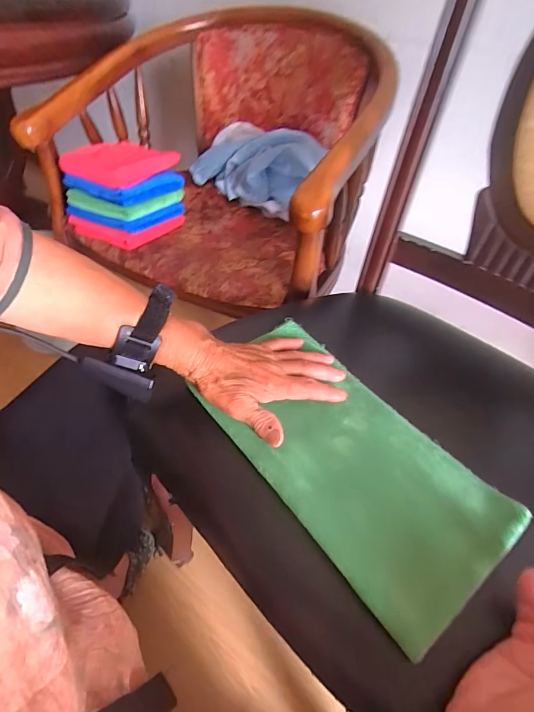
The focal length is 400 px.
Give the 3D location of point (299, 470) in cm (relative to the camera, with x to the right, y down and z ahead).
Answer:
(2.9, 10.1, 34.8)

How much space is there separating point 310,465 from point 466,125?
82.6 centimetres

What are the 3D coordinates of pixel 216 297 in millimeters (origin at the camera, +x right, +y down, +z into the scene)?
(-94, -108, 733)

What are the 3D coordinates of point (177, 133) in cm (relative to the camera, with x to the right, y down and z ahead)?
(-24.6, -61.3, 109.0)

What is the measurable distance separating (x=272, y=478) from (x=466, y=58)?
0.812m

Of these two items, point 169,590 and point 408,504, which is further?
point 169,590

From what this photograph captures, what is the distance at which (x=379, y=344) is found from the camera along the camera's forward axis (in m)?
0.639

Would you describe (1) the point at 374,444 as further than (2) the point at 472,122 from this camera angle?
No

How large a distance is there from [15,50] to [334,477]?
3.209ft

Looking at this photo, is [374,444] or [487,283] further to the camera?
[487,283]

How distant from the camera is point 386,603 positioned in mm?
276

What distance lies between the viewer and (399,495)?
1.111 ft

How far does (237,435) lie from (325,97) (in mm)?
841

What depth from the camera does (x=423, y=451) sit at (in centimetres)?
38.4

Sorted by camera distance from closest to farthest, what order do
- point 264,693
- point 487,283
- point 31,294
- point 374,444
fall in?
1. point 31,294
2. point 374,444
3. point 487,283
4. point 264,693

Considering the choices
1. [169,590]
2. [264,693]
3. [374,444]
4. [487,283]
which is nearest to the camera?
[374,444]

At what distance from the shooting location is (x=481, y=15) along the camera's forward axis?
0.634 m

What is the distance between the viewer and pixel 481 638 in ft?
0.928

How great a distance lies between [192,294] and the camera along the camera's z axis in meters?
0.756

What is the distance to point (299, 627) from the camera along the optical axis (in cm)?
31.5

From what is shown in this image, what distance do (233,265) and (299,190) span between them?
0.826 feet

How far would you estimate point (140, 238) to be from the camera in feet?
2.660

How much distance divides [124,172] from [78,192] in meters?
0.107
